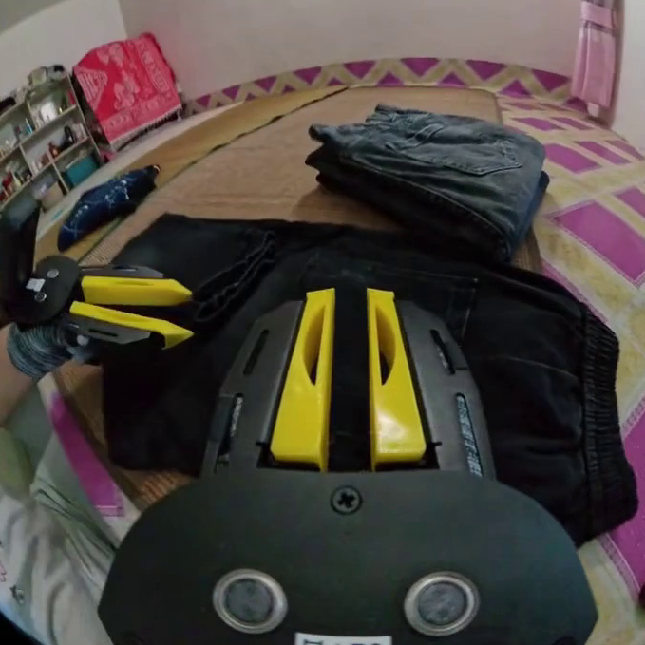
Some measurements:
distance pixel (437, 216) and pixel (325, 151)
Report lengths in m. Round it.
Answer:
About 0.26 metres
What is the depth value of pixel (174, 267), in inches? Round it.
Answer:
About 16 inches
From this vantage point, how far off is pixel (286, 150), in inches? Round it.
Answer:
About 27 inches
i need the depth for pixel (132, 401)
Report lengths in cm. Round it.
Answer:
About 27 centimetres
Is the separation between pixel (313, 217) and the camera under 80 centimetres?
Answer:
Yes
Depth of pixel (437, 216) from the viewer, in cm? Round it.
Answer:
About 30 centimetres
